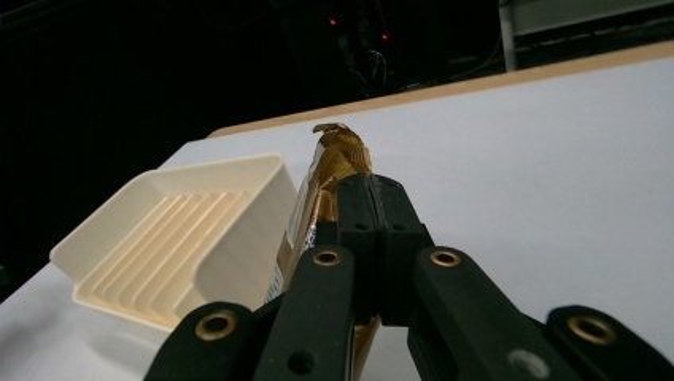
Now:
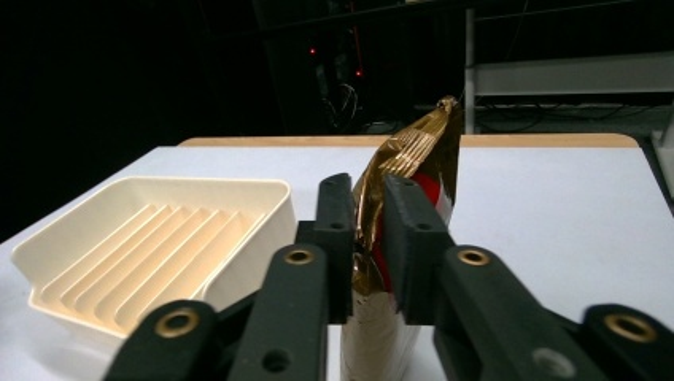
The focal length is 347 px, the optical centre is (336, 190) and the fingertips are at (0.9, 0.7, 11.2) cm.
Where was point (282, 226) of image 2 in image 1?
[278, 197]
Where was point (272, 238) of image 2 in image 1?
[268, 211]
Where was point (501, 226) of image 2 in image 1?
[528, 167]
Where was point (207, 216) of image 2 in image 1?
[216, 199]
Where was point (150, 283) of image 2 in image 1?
[163, 268]
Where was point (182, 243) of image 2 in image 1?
[195, 228]
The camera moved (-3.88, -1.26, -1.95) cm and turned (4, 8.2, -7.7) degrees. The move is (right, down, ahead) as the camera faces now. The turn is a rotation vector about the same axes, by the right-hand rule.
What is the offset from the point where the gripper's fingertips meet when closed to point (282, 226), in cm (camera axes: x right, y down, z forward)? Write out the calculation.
Same point in image 1: (278, 197)
Lens distortion: small
Corrected for the turn = (278, 197) rotated by (-4, -8.2, 7.7) degrees = (223, 210)
Shift in x = 223 - 282 = -59 px
Pixels from centre = 223 - 336 = -113 px
Depth = (focal length · move right - pixels from centre · move ahead) / shift = (347 · (-3.88) - (-113) · (-1.95)) / (-59) = (-1346.36 - 220.35) / (-59) = -1566.71 / (-59) = 26.6 cm
Right of the camera = (x - centre x) · depth / focal length = (282 - 336) · 26.6 / 347 = -4.1 cm
Down from the camera = (y - centre y) · depth / focal length = (226 - 190) · 26.6 / 347 = 2.8 cm
Offset = (right, down, depth) - fingertips = (-4.1, 2.8, 26.6) - (0.9, 0.7, 11.2) = (-5.0, 2.1, 15.4) cm
If I closed now, would that point be between the fingertips? no
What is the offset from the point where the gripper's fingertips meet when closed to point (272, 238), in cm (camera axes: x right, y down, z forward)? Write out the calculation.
Same point in image 1: (268, 211)
Lens distortion: small
Corrected for the turn = (268, 211) rotated by (-4, -8.2, 7.7) degrees = (210, 224)
Shift in x = 210 - 272 = -62 px
Pixels from centre = 210 - 336 = -126 px
Depth = (focal length · move right - pixels from centre · move ahead) / shift = (347 · (-3.88) - (-126) · (-1.95)) / (-62) = (-1346.36 - 245.7) / (-62) = -1592.06 / (-62) = 25.7 cm
Right of the camera = (x - centre x) · depth / focal length = (272 - 336) · 25.7 / 347 = -4.7 cm
Down from the camera = (y - centre y) · depth / focal length = (238 - 190) · 25.7 / 347 = 3.6 cm
Offset = (right, down, depth) - fingertips = (-4.7, 3.6, 25.7) - (0.9, 0.7, 11.2) = (-5.6, 2.9, 14.5) cm
If I closed now, would that point be between the fingertips? no
